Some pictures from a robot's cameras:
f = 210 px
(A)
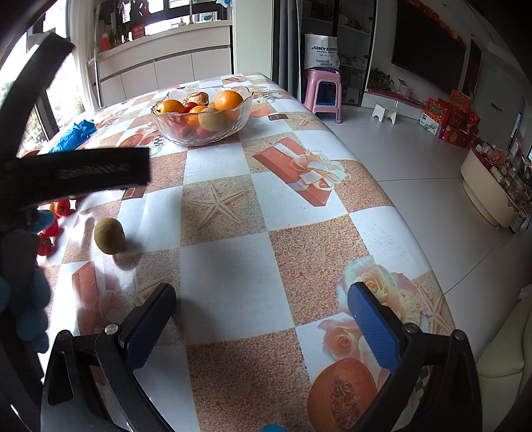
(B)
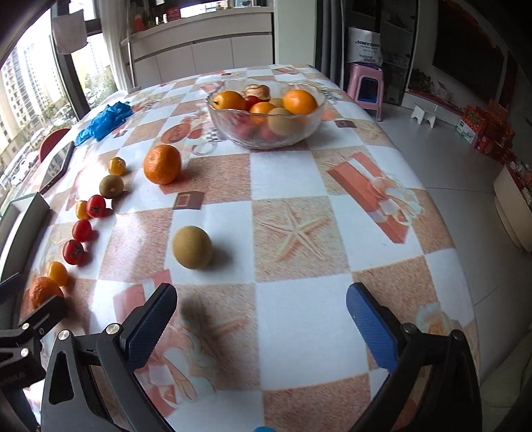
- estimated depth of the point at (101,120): 10.7 inches
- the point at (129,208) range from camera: 6.4 inches
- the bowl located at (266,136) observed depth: 6.8 inches
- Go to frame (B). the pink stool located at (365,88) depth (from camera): 45.8 inches
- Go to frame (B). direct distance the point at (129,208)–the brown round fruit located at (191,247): 3.9 inches
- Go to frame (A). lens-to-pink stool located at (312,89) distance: 50.8 inches
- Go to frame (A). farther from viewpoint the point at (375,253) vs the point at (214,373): the point at (375,253)
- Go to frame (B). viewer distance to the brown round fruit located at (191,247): 4.4 inches
